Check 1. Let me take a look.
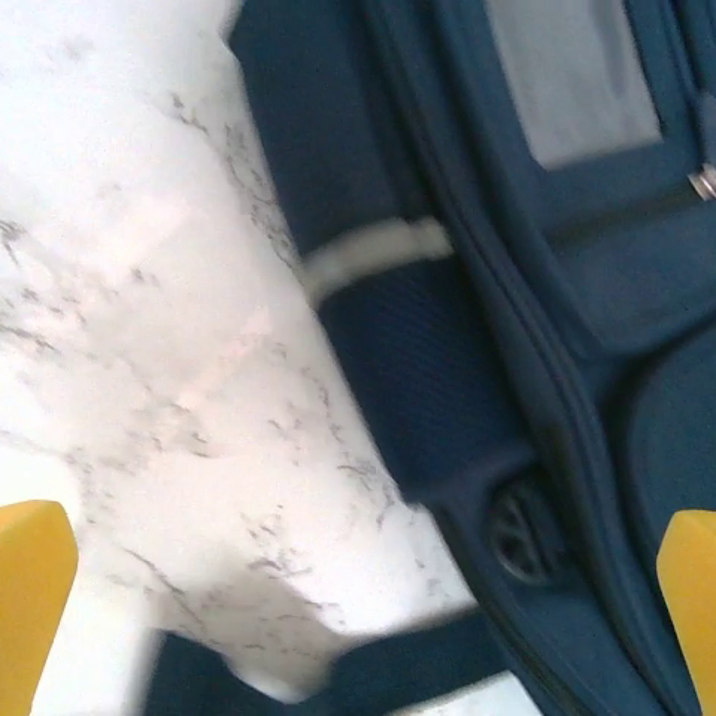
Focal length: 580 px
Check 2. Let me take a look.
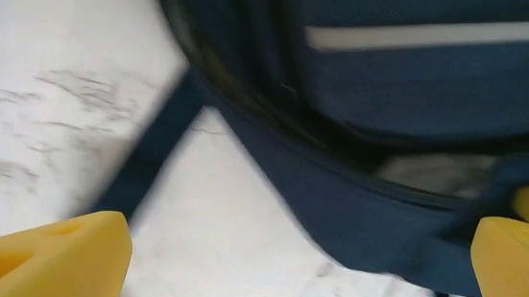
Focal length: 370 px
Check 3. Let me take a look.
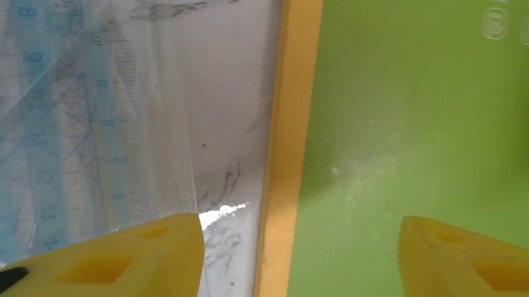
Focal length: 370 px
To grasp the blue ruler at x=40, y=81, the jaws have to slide left.
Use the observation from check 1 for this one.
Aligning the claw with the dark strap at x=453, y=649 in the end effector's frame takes 0.029 m right and 0.111 m down.
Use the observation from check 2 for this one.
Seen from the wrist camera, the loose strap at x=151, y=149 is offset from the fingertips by 0.085 m left.
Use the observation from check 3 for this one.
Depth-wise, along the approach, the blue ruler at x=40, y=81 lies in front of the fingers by 0.014 m.
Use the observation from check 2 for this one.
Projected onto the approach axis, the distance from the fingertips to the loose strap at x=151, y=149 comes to 0.104 m.
